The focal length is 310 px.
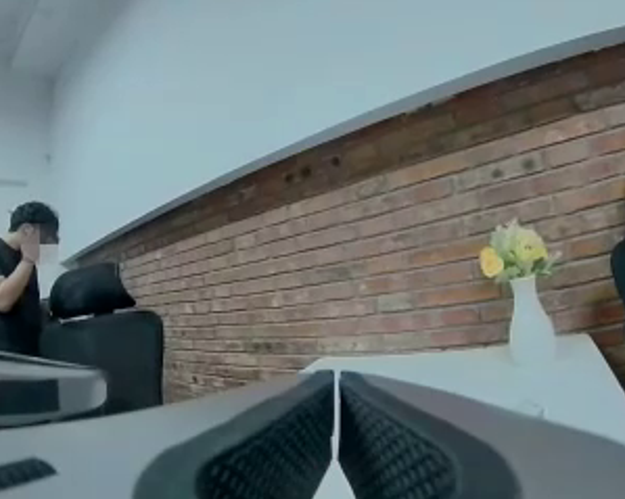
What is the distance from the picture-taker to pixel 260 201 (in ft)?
3.793

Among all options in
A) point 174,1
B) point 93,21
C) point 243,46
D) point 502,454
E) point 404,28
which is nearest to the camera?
point 502,454

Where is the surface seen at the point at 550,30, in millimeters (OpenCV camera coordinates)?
(526, -479, 486)

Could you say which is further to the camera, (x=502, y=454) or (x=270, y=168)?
(x=270, y=168)

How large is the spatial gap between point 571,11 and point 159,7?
1.738 meters

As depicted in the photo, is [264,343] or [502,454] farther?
[264,343]

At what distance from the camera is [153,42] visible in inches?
50.62

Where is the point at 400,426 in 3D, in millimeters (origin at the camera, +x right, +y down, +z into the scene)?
(22, 47, 77)

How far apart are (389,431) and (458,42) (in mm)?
817

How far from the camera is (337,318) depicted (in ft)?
3.358

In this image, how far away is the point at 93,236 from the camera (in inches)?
69.65

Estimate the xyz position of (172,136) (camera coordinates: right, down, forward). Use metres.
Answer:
(-0.593, -0.461, 1.216)

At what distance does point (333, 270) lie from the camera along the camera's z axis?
101.5cm

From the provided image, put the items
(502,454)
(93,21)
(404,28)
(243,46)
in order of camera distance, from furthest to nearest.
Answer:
(93,21), (243,46), (404,28), (502,454)

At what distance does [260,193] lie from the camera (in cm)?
115.2

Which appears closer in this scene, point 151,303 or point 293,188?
point 293,188

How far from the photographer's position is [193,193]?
3.926ft

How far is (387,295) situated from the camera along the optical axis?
3.016 feet

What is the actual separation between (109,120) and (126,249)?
2.519 ft

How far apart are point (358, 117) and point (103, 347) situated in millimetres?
1123

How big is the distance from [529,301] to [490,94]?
0.536m

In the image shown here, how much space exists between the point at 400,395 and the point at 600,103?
2.983ft

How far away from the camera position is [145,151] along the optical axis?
1.345 metres
